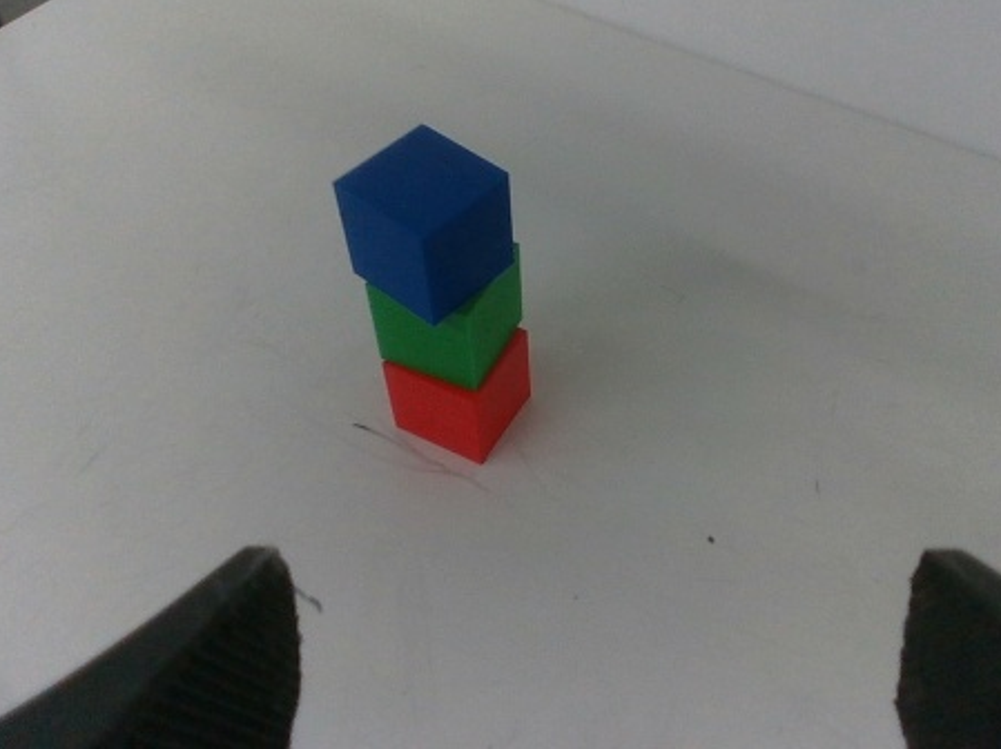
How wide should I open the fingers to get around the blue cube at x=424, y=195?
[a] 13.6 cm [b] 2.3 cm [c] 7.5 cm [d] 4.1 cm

[c]

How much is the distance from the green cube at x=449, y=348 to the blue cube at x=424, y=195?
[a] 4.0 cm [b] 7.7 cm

[b]

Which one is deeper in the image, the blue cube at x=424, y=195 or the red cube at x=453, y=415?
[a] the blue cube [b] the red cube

[b]

